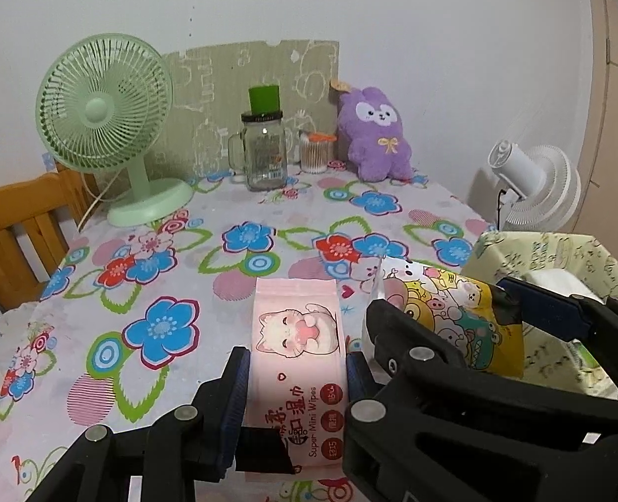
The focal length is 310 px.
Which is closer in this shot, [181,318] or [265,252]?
[181,318]

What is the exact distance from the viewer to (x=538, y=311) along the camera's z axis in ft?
0.367

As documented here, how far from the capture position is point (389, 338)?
0.317 ft

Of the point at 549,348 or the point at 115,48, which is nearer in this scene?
the point at 549,348

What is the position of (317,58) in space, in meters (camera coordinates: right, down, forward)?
(0.021, -0.410, 0.556)

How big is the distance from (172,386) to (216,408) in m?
0.185

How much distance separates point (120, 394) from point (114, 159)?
1.101 ft

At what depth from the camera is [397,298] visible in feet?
0.402

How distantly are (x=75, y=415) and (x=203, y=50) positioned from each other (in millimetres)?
627

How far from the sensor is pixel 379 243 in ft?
1.302

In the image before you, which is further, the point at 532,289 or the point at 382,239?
the point at 382,239

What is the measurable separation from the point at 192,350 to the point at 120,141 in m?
0.312

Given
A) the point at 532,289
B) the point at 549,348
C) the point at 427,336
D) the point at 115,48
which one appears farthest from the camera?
the point at 115,48

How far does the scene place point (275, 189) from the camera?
1.788ft

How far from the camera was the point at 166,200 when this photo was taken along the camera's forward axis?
19.22 inches

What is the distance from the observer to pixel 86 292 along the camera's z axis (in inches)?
12.50

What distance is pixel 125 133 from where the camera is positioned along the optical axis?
35.2 cm

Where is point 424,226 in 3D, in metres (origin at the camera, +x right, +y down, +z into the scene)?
(0.172, -0.039, 0.436)

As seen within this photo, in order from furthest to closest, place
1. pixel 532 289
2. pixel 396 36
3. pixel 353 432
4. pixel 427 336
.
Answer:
pixel 396 36 > pixel 532 289 > pixel 427 336 > pixel 353 432

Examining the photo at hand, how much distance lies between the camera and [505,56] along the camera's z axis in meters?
0.615

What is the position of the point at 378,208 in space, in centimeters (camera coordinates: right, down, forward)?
(11.2, -6.9, 48.1)

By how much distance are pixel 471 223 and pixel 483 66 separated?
0.543 m

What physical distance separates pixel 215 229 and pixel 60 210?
18.21 inches
